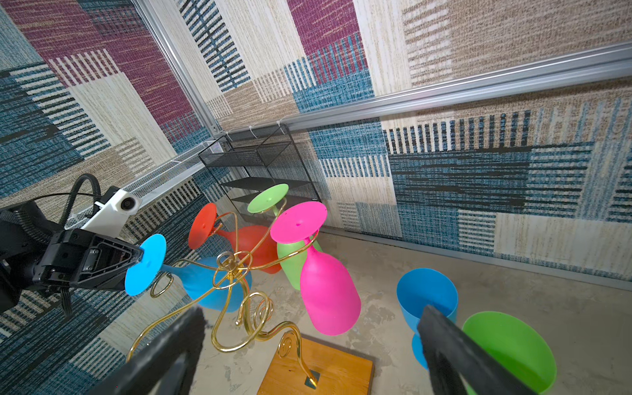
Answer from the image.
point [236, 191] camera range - 0.97 m
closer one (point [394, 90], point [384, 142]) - point [394, 90]
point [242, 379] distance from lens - 0.50 m
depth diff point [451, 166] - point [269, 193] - 0.09 m
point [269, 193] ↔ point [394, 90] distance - 0.31 m
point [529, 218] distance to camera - 0.45 m
